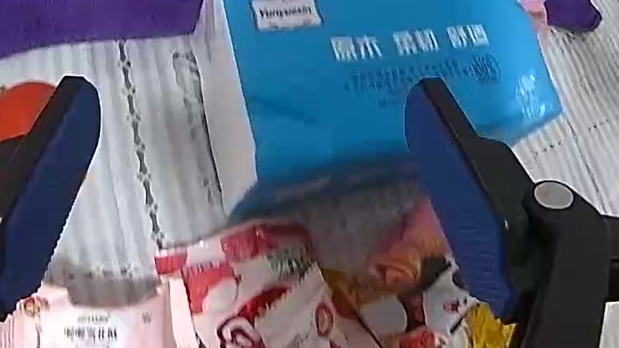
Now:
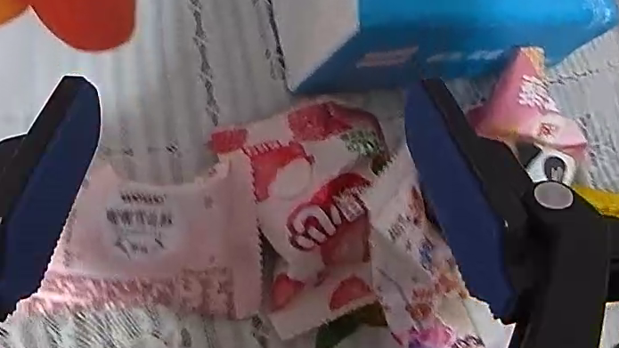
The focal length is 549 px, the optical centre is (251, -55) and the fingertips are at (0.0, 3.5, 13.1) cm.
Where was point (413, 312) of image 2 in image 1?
out of view
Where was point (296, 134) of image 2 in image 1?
[227, 256]
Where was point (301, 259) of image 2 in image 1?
out of view
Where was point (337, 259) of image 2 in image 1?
out of view
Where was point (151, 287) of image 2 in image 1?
out of view
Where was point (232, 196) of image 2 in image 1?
[168, 312]
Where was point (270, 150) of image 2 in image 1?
[203, 271]
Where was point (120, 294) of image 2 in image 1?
out of view
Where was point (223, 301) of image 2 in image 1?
out of view
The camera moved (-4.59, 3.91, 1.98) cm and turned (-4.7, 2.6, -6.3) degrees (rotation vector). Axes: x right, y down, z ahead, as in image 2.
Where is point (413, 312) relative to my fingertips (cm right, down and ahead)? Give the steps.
Same point in image 1: out of view, so can't triangulate
Depth ≈ 13.0 cm
Right of the camera ≈ 4.8 cm
Down from the camera ≈ 10.8 cm
From the fingertips = (right, down, depth) − fingertips = (4.8, 10.8, 13.0) − (0.0, 3.5, 13.1) = (4.8, 7.3, -0.1) cm
If I closed now, would that point be between the fingertips? no
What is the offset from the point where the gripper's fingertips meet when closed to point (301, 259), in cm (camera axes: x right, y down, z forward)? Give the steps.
Same point in image 1: out of view, so can't triangulate
Depth ≈ 15.0 cm
Right of the camera ≈ 1.5 cm
Down from the camera ≈ 9.7 cm
From the fingertips = (right, down, depth) − fingertips = (1.5, 9.7, 15.0) − (0.0, 3.5, 13.1) = (1.5, 6.2, 1.9) cm
If I closed now, would that point be between the fingertips? no
